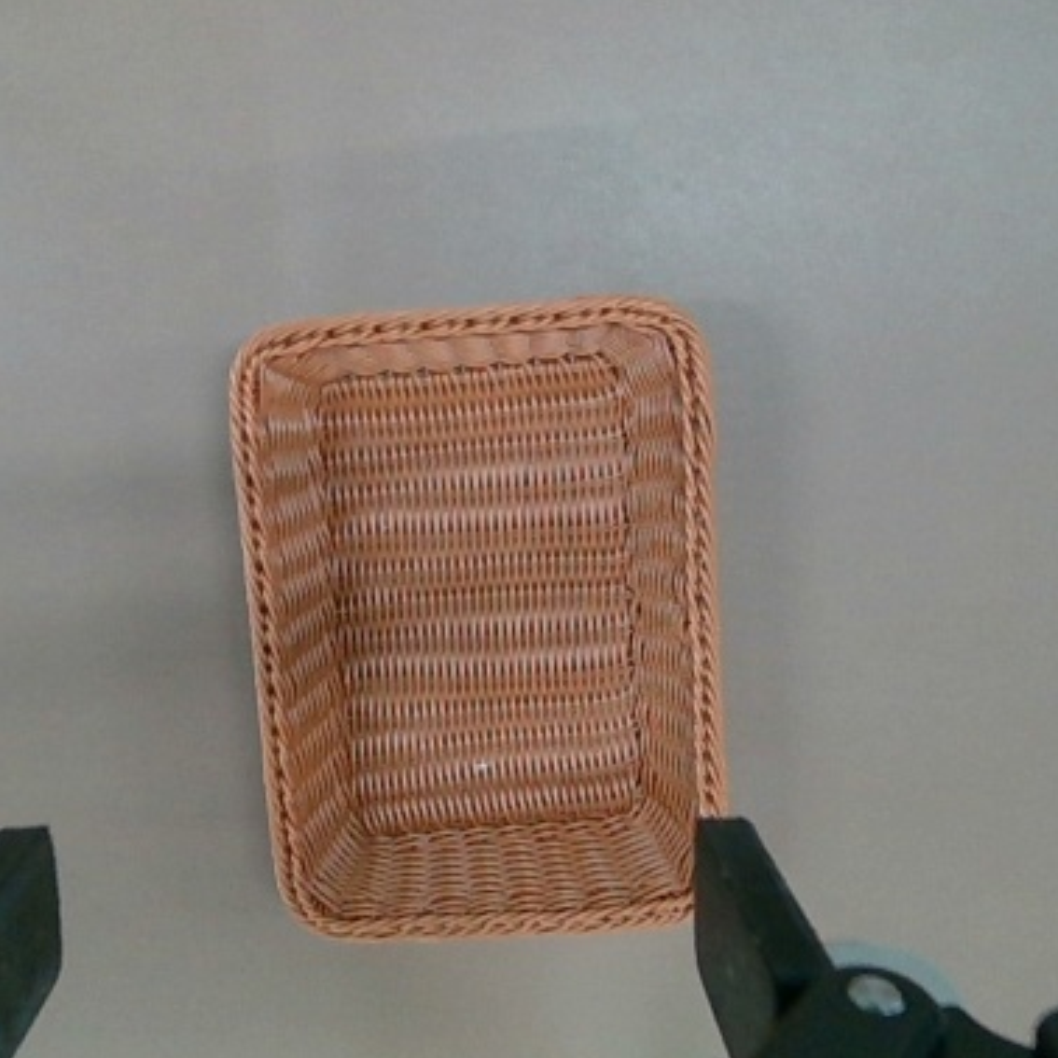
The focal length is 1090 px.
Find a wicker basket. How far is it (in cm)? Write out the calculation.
Location: (477, 485)
Endpoints: (463, 311), (511, 931)
Size in the image = √((511 - 463)² + (931 - 311)²) = 622 px
Real size ≈ 32.8 cm
Depth = focal length · real size / size in the image = 1090 · 32.8 / 622 = 57.5 cm
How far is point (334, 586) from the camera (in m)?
0.616
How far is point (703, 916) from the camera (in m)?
0.144
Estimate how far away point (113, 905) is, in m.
0.650
